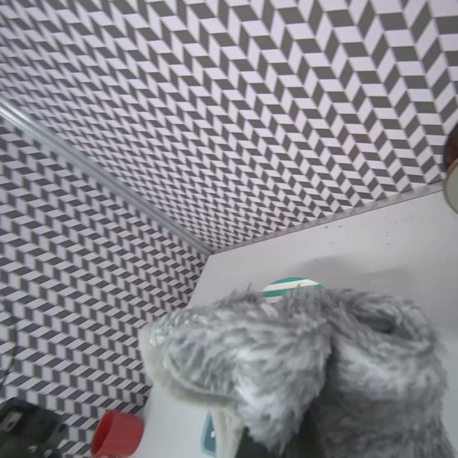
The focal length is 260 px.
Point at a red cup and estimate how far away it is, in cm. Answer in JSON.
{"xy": [116, 438], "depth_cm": 60.3}
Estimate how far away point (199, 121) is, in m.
0.511
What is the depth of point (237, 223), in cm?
75.7
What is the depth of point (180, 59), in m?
0.422
